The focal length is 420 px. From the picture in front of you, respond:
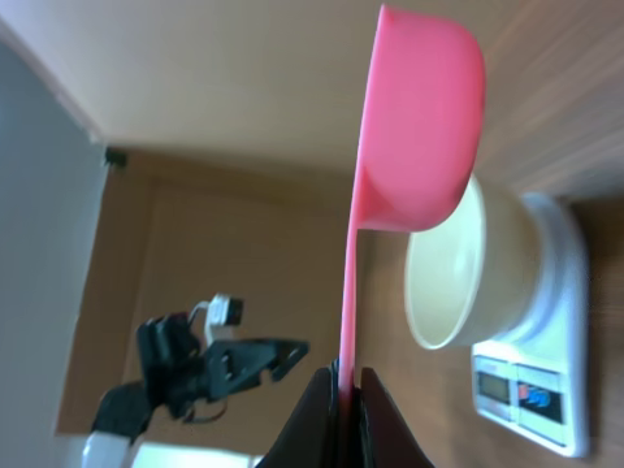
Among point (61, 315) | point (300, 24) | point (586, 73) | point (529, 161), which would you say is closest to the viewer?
point (586, 73)

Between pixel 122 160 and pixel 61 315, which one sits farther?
pixel 61 315

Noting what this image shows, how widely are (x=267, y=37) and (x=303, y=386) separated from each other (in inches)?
33.31

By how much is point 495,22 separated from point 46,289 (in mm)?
3193

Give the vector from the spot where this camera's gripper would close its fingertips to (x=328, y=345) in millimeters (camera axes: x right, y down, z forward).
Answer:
(39, 266, 1046)

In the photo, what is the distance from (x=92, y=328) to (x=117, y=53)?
2.229 ft

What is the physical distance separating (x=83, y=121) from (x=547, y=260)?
1050 millimetres

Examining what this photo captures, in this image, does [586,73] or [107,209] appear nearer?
[586,73]

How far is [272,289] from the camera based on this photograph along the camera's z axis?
114.8 centimetres

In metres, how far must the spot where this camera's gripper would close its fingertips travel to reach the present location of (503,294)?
0.258

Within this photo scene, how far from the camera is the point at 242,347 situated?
1.745ft

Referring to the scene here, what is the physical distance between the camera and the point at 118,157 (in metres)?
1.167

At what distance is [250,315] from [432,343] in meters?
0.819

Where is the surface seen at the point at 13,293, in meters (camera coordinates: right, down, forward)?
(-1.946, 0.389, 2.923)

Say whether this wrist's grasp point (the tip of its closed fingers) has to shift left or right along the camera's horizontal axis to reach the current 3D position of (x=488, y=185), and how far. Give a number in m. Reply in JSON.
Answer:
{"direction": "right", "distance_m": 0.138}

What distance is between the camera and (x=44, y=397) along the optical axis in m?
2.854

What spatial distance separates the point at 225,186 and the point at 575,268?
97.8cm

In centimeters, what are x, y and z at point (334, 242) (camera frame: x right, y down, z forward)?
(6.7, 2.4, 117.7)

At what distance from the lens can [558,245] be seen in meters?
0.324

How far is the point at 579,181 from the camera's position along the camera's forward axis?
349 millimetres

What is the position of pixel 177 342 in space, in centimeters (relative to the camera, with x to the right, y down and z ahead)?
(-18.5, 15.1, 60.4)

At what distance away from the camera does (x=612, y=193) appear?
30.7 cm

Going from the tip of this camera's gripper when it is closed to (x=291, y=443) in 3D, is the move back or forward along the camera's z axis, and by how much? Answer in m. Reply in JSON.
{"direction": "back", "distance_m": 0.033}

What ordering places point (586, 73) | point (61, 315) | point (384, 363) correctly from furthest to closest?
1. point (61, 315)
2. point (384, 363)
3. point (586, 73)

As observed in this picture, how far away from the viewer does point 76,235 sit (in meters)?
2.965

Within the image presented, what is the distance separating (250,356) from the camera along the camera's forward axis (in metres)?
0.531

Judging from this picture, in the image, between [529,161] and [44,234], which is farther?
[44,234]
